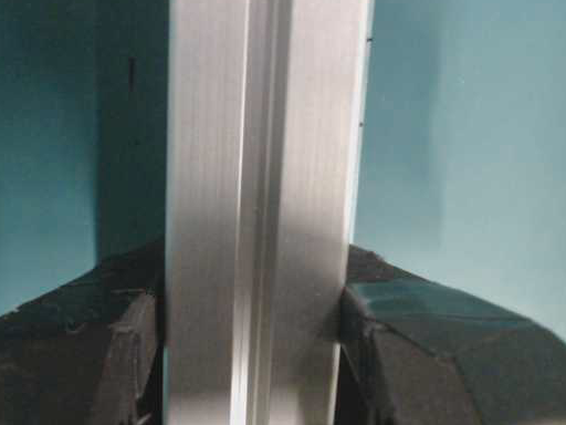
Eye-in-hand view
Measured from the camera, the rail at pixel (260, 172) is 11.0 cm away.
The straight-line distance between the rail at pixel (260, 172) and the spot at pixel (196, 227) is 1.3 cm.
The distance between the lens and the spot at pixel (196, 227) is 10.7 cm.
The camera is separated from the spot at pixel (480, 218) by 15.5 cm.
Measured from the camera, the spot at pixel (406, 116) is 14.9 cm away.
Along the camera's viewing axis, the spot at pixel (8, 172) is 14.4 cm out.
Looking through the camera, the spot at pixel (525, 235) is about 15.7 cm away.
From the viewpoint of this photo, the spot at pixel (546, 56) is 14.8 cm away.
